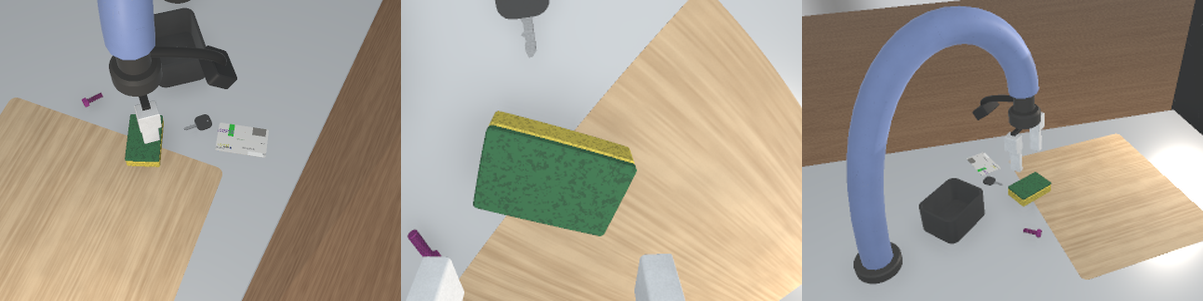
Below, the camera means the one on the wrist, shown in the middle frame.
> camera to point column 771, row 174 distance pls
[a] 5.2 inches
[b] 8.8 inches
b
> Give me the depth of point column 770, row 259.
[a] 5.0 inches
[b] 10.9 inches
b
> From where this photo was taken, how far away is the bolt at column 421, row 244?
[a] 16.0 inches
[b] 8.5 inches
b
